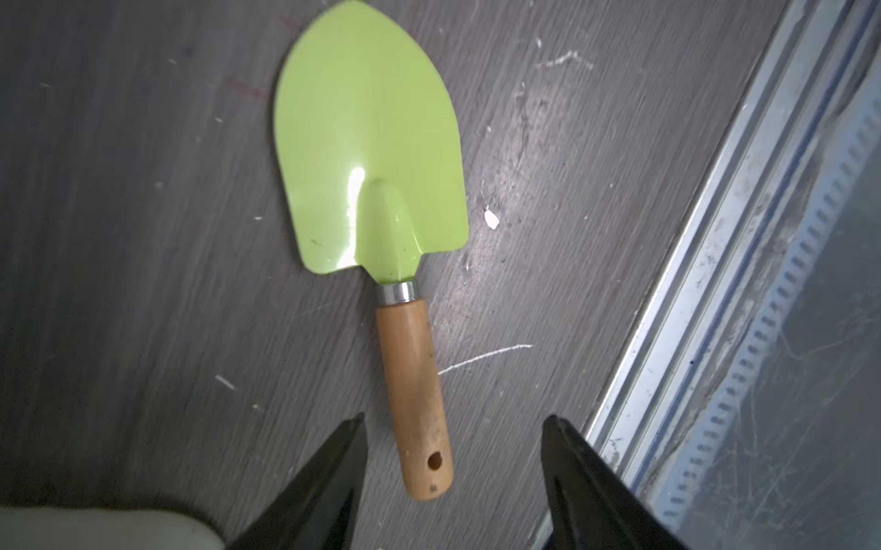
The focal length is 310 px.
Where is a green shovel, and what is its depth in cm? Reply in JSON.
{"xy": [365, 117], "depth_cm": 11.9}
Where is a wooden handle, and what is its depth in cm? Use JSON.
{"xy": [402, 321], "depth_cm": 12.6}
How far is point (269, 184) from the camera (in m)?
0.123
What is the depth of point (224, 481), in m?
0.139
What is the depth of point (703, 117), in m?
0.174
